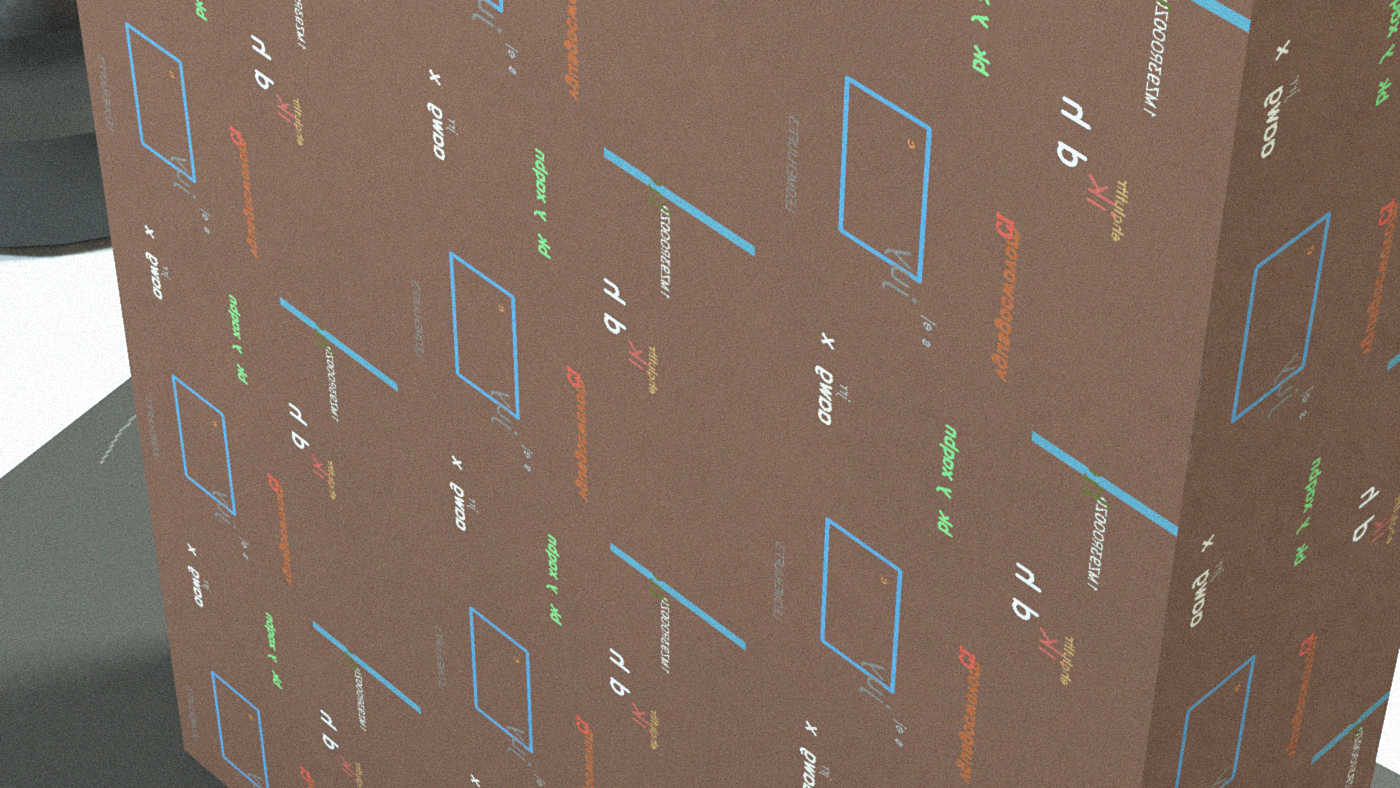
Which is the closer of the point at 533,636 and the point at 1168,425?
the point at 1168,425

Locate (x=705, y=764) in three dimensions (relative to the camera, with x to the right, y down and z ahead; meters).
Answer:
(0.001, 0.050, 0.480)

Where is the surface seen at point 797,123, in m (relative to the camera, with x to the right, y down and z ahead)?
(0.011, -0.030, 0.391)

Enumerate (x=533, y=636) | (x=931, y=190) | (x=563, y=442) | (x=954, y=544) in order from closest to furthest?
(x=931, y=190) → (x=954, y=544) → (x=563, y=442) → (x=533, y=636)

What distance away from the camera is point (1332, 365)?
38.5 cm

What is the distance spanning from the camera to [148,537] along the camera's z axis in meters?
0.65

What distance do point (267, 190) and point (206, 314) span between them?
0.130 ft

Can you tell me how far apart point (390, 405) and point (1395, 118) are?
17.6cm

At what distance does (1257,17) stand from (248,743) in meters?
0.31

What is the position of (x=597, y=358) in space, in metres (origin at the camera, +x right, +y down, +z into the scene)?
(-0.013, -0.004, 0.448)

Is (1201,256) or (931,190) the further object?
(931,190)

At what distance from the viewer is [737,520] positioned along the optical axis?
0.44 metres

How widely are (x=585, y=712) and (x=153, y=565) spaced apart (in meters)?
0.17

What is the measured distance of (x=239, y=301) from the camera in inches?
20.21

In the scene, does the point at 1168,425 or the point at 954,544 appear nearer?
the point at 1168,425

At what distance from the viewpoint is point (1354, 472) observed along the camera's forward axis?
0.41 metres

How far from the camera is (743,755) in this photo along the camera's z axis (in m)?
0.47

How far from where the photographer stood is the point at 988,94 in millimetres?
364

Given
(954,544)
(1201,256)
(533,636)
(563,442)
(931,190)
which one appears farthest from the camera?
(533,636)

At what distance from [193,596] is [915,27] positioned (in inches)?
9.73

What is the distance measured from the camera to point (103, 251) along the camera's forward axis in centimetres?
71.3

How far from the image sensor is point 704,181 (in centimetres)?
41.0
